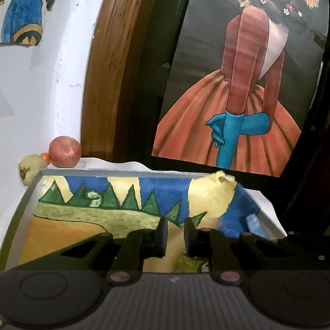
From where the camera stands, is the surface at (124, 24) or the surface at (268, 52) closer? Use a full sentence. For the surface at (124, 24) versus the surface at (268, 52), closer to the camera is the surface at (124, 24).
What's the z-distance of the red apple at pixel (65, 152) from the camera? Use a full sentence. The estimated depth of the red apple at pixel (65, 152) from the camera is 12.4 in.
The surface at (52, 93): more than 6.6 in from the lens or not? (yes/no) yes
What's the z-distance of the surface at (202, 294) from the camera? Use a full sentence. From the look of it, the surface at (202, 294) is 1.8 in from the camera.
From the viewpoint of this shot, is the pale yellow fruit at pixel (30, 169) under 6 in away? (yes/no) no
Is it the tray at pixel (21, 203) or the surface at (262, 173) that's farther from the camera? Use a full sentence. Of the two, the tray at pixel (21, 203) and the surface at (262, 173), the farther is the surface at (262, 173).
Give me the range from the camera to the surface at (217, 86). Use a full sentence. Seen from the camera, the surface at (217, 86) lies at a depth of 22.0 in.
